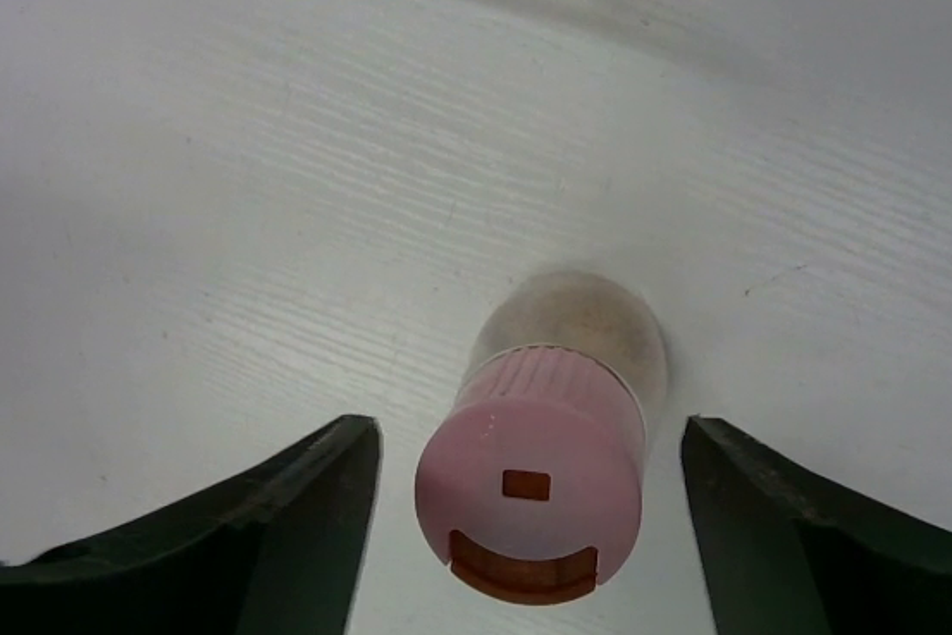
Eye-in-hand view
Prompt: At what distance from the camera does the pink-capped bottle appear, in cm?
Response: 13.3cm.

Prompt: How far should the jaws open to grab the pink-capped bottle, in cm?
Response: 4.0cm.

